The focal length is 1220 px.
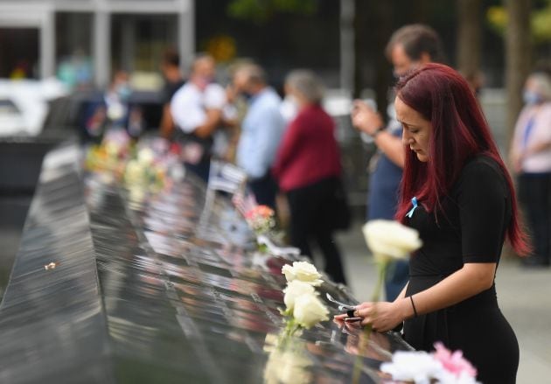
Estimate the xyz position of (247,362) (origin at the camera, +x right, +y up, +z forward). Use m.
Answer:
(-0.07, -0.46, 3.29)

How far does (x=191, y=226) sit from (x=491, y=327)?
3486 millimetres

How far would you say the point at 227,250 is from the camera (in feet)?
20.9

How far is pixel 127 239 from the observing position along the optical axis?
19.3 feet

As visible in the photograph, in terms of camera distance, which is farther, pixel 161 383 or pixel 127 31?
pixel 127 31

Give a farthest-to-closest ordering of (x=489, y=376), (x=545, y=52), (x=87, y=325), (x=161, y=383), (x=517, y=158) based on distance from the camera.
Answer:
1. (x=545, y=52)
2. (x=517, y=158)
3. (x=489, y=376)
4. (x=87, y=325)
5. (x=161, y=383)

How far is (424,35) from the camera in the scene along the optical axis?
6.75 m

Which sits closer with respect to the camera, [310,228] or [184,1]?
[310,228]

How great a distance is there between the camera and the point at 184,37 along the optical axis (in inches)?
1314

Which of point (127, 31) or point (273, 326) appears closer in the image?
point (273, 326)

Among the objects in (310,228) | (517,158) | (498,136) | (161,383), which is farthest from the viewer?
(498,136)

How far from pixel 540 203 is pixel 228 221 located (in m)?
5.65

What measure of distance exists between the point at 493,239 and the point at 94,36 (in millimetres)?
30174

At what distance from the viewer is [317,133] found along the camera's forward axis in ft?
34.9

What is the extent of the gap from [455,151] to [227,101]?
37.4 ft

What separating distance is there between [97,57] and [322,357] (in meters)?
30.0

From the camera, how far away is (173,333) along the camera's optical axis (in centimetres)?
348

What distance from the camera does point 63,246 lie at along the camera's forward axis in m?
5.63

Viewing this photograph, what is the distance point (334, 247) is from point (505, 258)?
3.59 m

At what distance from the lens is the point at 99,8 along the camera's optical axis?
33.3m

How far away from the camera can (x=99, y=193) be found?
28.1 feet

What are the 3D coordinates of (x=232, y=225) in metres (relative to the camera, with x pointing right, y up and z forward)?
(-0.27, -0.21, 7.63)

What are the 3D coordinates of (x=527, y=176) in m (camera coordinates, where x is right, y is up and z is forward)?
(2.62, 0.16, 12.69)
